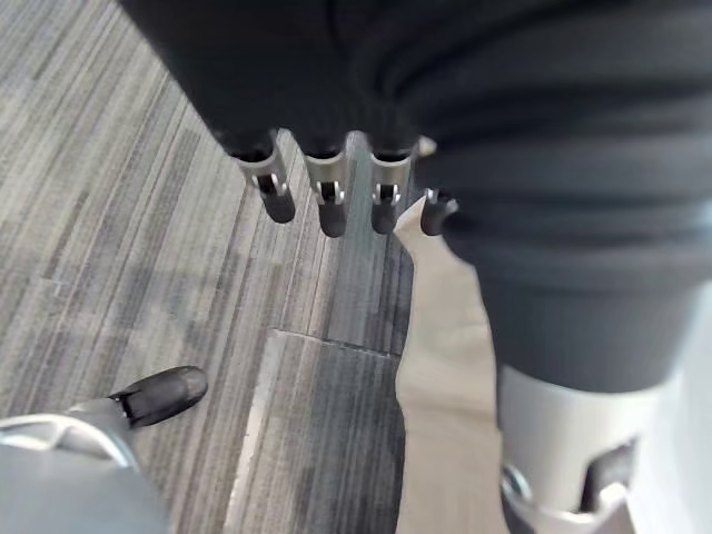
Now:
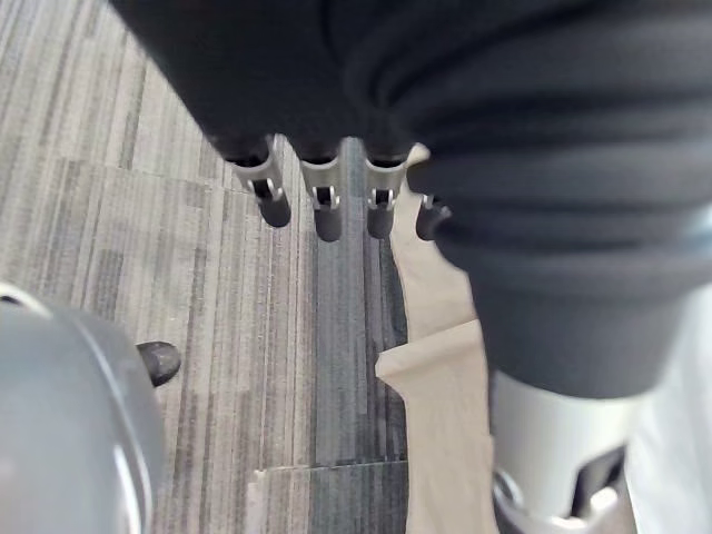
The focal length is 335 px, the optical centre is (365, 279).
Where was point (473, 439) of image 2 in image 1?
hidden
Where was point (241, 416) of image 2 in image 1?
[271, 281]
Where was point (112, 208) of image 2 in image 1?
hidden
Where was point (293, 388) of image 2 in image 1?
[316, 273]
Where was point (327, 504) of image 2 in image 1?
[332, 374]
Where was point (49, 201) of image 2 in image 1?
[153, 84]
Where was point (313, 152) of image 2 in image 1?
on the gripper
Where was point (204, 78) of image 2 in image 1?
on the gripper
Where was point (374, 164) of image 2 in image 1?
on the gripper
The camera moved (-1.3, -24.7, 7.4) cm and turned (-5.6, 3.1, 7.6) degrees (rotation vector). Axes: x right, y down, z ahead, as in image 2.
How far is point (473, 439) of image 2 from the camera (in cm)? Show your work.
Match in image 1: hidden, so can't triangulate
Depth by eye ≈ 31.8 cm
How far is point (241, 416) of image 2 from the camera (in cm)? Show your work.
Match in image 1: (271, 281)
Lens distortion: small
Without the rotation = (271, 281) rotated by (5.6, -3.1, -7.6) degrees = (250, 262)
Shift in y = 262 − 416 = -154 px
Pixels from centre = 262 − 279 = -17 px
Depth = (focal length × move down − pixels from centre × move ahead) ÷ shift = (335 × (-24.7) − (-17) × 7.4) ÷ (-154) = (-8274.5 − (-125.8)) ÷ (-154) = -8148.7 ÷ (-154) = 52.9 cm
